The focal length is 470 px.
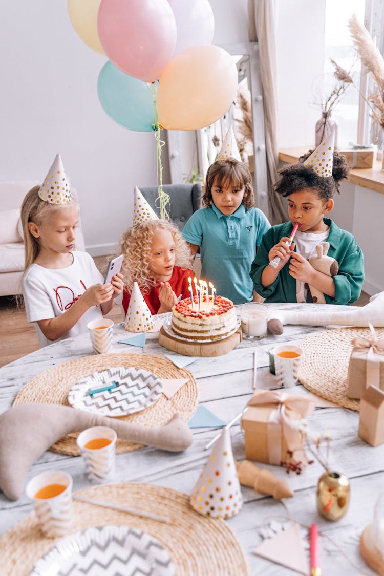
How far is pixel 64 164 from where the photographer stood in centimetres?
445

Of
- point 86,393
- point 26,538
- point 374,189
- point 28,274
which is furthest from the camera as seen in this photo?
point 374,189

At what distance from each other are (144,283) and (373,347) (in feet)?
3.43

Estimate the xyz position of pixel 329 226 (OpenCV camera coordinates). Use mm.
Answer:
(549, -247, 1891)

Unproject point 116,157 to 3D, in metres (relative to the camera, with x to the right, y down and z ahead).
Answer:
(-0.72, -1.25, 4.55)

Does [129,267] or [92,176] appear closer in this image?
[129,267]

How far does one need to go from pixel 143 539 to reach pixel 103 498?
0.12m

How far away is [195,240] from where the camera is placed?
2420 millimetres

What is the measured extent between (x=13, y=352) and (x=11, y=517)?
2.40 m

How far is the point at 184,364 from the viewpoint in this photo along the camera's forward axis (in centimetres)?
133

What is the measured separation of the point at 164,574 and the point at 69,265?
127 cm

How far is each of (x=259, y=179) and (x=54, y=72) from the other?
2.06 meters

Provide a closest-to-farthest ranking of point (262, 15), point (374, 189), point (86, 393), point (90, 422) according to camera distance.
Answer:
point (90, 422) → point (86, 393) → point (374, 189) → point (262, 15)

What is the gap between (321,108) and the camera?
14.0 ft

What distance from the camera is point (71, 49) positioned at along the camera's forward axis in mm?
4176

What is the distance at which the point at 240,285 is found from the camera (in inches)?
97.5

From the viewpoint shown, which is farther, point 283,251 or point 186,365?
point 283,251

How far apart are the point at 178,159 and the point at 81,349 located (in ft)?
10.6

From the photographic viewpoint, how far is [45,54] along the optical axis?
4.15m

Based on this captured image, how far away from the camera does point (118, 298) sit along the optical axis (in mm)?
3352

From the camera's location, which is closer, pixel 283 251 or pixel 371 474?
pixel 371 474

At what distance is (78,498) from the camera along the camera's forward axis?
88 cm

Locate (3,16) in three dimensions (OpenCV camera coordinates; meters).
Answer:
(-1.58, -2.28, 3.99)
